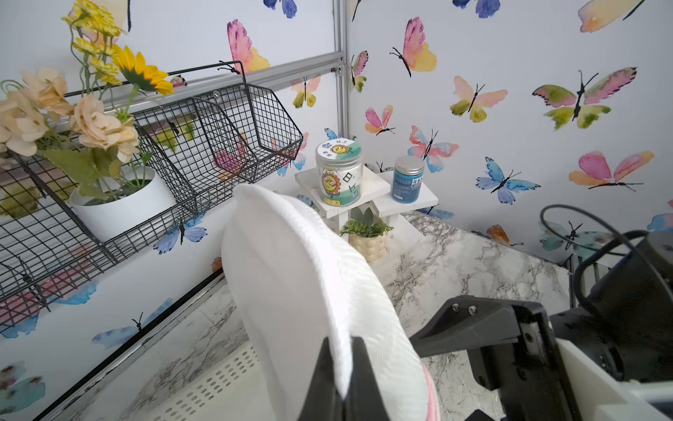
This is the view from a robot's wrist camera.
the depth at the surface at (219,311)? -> 21.0 inches
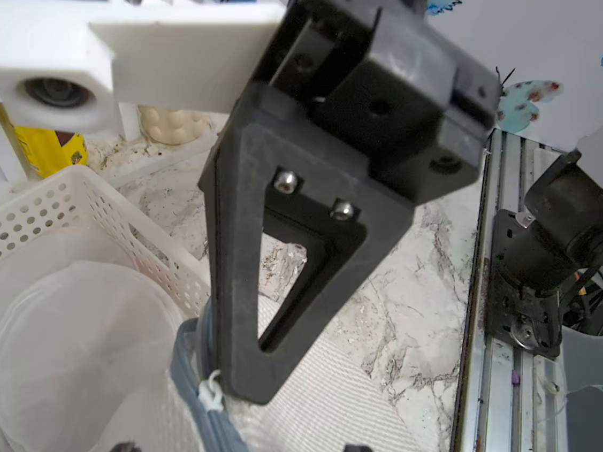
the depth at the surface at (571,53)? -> 24.9 inches
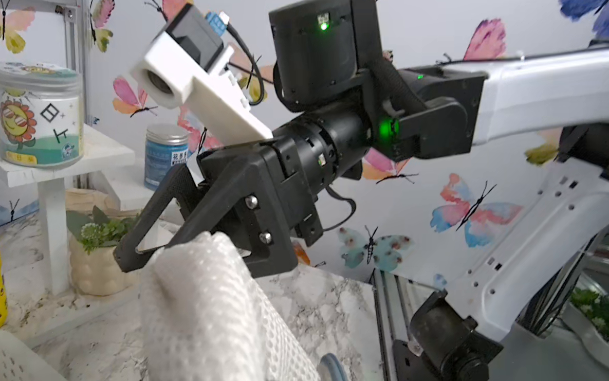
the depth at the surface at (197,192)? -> 8.9 inches
